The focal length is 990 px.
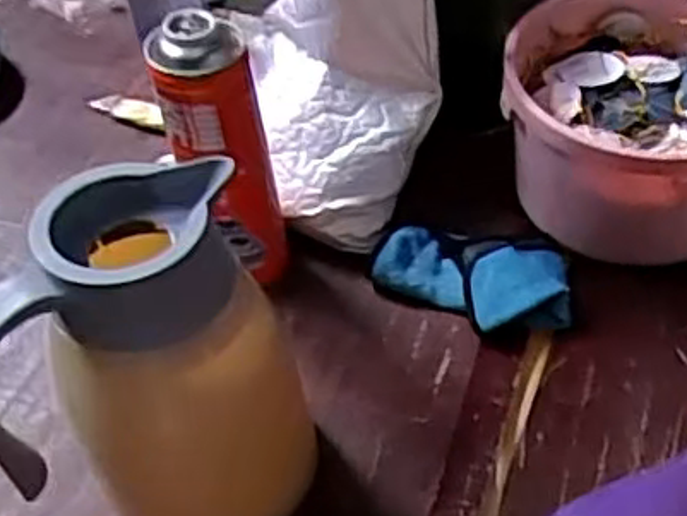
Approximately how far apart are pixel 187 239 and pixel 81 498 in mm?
273

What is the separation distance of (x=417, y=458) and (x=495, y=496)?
2.54 inches

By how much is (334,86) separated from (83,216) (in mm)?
317

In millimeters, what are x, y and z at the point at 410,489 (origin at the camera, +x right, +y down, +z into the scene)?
(48, 161, 673)

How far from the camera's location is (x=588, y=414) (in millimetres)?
698

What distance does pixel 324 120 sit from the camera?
82.4 cm

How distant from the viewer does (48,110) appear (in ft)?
3.374

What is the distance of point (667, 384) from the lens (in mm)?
704

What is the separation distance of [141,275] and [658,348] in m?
0.406

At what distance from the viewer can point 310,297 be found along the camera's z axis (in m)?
0.811

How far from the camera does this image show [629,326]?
75.2cm

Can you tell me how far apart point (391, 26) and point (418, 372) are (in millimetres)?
277

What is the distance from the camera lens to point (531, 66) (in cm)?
81.1

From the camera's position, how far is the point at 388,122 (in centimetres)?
81.9

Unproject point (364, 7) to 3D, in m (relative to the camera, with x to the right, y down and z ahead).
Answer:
(0.022, -0.191, 0.797)

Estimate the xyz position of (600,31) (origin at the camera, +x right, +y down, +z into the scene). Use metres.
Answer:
(0.225, -0.194, 0.850)

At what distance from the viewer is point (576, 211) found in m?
0.788
